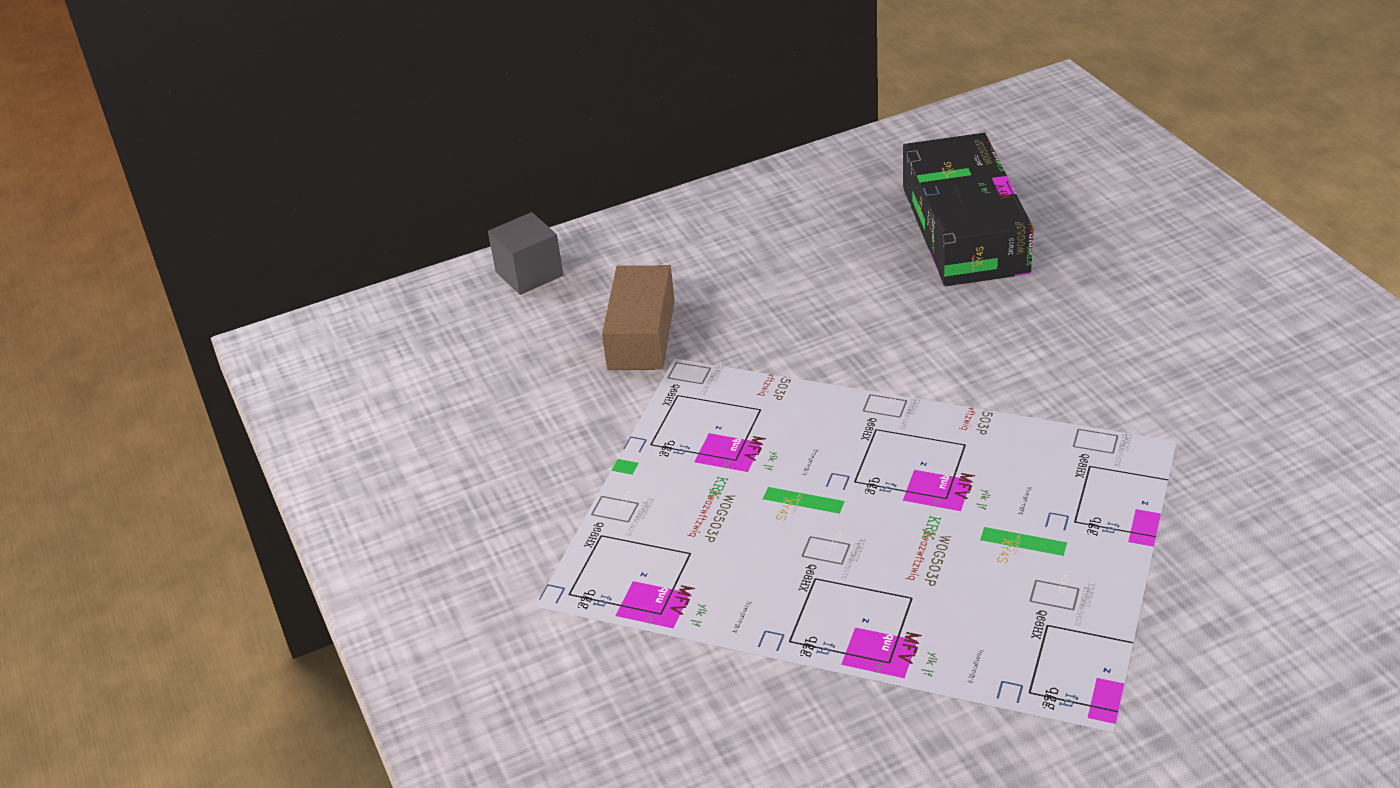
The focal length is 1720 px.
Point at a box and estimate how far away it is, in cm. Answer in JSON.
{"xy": [638, 317], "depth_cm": 103.0}
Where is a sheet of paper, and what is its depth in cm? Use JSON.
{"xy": [877, 539], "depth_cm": 91.3}
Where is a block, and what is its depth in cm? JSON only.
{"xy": [525, 253], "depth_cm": 109.0}
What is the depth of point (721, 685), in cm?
84.6
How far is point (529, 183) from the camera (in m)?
1.51
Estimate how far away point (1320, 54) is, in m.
2.44
